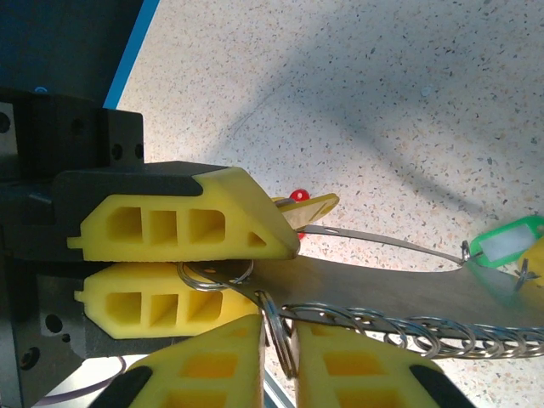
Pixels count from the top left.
(1) For this image, determine the depth of the green key. Give it in millimeters. Number only.
Solution: 212
(2) Where does the green key sit, left or right, with respect to the gripper?
Solution: right
